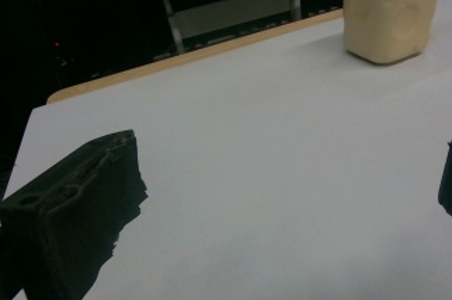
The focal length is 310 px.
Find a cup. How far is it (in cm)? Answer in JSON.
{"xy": [390, 9], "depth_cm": 31.8}
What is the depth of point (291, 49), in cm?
43.9
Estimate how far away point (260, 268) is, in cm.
18.0
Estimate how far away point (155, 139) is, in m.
0.301
